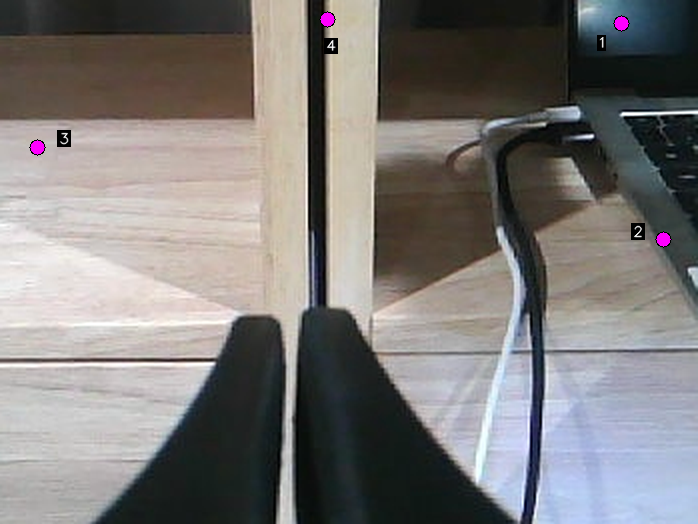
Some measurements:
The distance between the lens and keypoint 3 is 19.6 inches.
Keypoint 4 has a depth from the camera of 12.5 inches.
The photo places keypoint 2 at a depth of 16.4 inches.
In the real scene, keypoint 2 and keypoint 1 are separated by 6.2 inches, point to point.
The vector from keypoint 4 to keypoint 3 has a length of 9.4 inches.
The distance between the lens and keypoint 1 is 20.5 inches.
